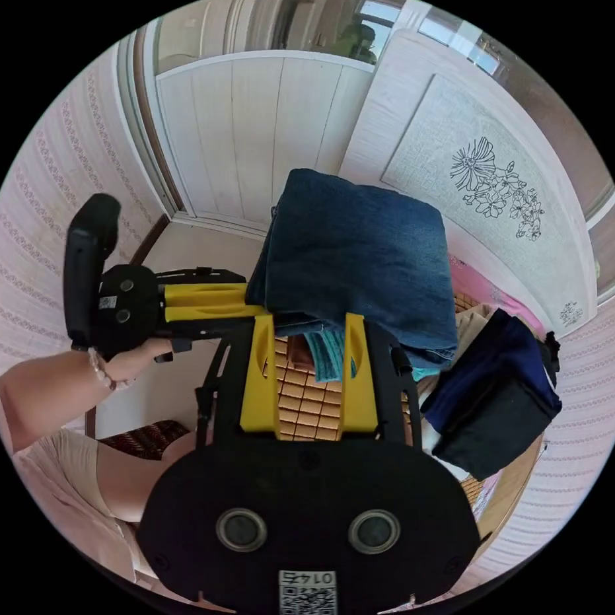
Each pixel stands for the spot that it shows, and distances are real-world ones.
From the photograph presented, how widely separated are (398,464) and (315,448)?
0.084 feet

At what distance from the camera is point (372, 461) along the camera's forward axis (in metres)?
0.040

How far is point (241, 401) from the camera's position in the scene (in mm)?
66

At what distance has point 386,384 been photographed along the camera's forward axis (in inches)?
2.79

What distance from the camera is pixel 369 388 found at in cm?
7.0

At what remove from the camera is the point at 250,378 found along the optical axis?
75mm

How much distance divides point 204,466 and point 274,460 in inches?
0.88

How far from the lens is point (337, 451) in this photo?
44 millimetres

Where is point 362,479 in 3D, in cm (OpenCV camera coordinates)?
(1.5, 4.6, 3.6)

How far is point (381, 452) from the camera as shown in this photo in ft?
0.139

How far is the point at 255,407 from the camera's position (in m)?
0.064

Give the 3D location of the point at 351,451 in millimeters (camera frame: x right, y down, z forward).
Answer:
(13, 42, 43)

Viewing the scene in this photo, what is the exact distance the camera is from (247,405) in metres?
0.064

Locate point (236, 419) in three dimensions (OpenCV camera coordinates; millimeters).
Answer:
(-27, 42, 59)
